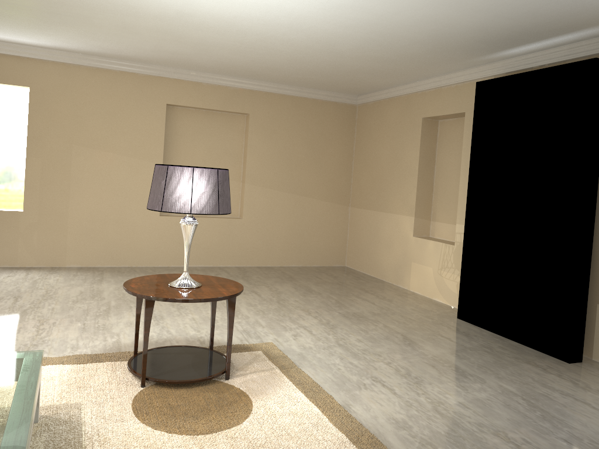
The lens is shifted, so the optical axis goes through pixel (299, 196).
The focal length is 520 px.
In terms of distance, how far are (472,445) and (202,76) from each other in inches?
199

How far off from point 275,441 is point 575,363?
8.15 ft

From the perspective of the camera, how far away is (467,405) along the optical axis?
2.81m

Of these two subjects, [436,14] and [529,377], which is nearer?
[529,377]

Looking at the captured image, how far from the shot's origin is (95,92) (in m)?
5.81

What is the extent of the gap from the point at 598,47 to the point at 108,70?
4.82 metres

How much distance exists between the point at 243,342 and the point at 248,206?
3.14 metres

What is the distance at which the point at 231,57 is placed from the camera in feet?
17.5

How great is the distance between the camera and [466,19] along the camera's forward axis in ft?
11.9

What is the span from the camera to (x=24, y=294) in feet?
14.7

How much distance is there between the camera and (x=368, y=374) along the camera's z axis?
125 inches

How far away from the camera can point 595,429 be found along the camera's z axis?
2628 mm

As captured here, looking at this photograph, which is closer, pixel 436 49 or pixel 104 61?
pixel 436 49

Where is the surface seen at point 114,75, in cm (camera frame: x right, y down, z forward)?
(-210, -137, 588)

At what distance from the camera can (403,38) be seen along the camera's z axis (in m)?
4.21

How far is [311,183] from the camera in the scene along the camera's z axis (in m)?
6.94

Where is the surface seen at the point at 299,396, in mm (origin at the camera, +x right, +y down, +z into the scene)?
(-2, 1060, 2745)

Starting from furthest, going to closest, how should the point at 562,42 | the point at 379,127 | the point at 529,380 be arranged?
the point at 379,127 → the point at 562,42 → the point at 529,380

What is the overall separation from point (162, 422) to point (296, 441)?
0.62m

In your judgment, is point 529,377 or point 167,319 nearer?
point 529,377

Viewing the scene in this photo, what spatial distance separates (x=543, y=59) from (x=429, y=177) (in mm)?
1931

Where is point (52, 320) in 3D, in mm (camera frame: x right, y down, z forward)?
(-1819, 908, 3812)

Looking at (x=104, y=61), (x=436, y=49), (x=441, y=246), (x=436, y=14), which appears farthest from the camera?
(x=104, y=61)
